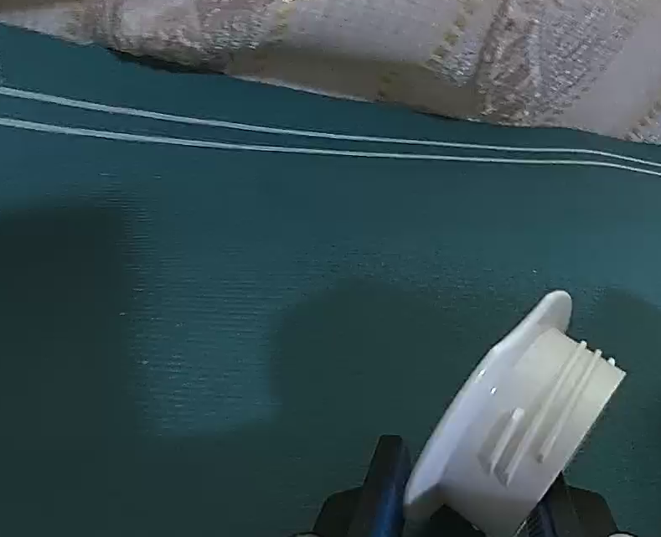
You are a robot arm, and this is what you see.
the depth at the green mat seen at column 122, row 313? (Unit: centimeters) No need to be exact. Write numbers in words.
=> Seventeen centimetres.
